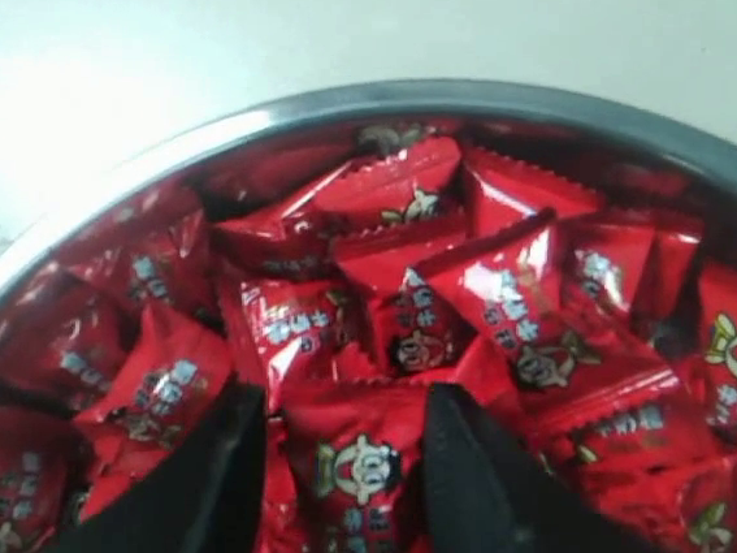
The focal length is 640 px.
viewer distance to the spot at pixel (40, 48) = 0.193 metres
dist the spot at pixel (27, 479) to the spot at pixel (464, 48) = 0.149 metres
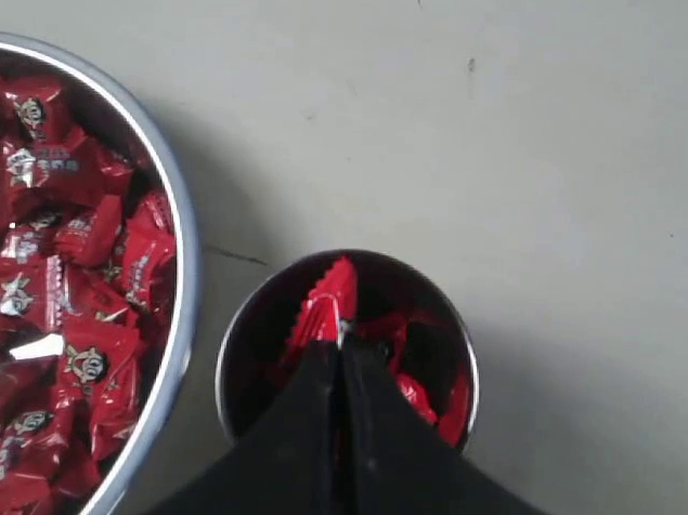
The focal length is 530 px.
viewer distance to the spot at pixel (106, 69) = 0.256 metres
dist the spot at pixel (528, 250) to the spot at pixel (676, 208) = 0.067 metres
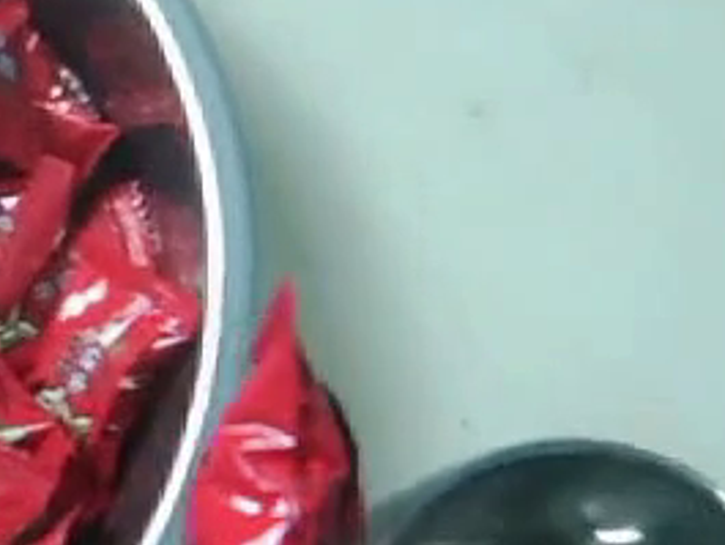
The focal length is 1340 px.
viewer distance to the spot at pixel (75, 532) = 0.217 metres
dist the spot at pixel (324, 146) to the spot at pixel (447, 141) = 0.026 metres
